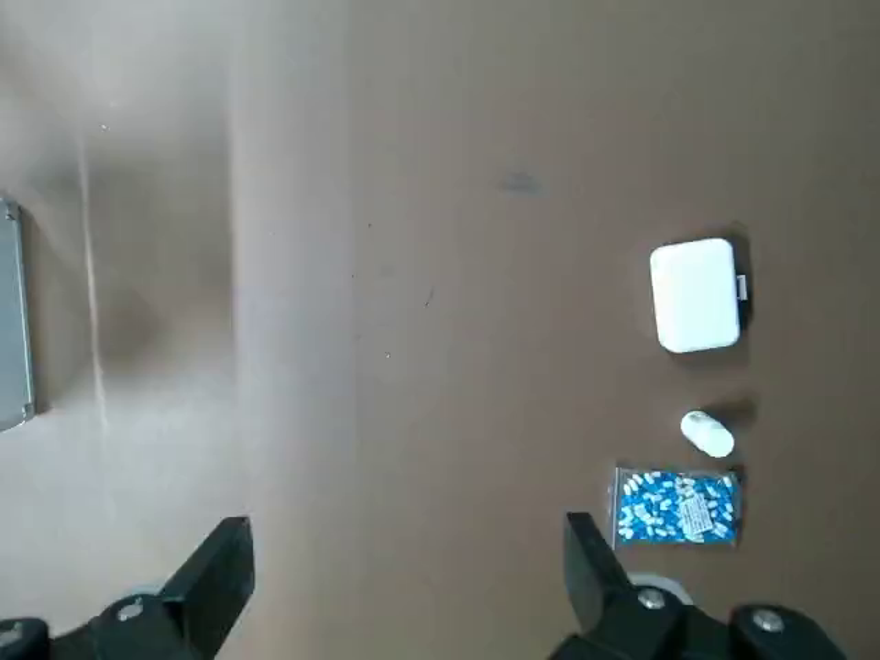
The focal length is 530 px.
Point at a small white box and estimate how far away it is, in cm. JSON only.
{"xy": [692, 274], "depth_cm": 51.5}
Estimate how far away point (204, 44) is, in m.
0.54
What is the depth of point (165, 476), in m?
0.61
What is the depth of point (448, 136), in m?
0.54
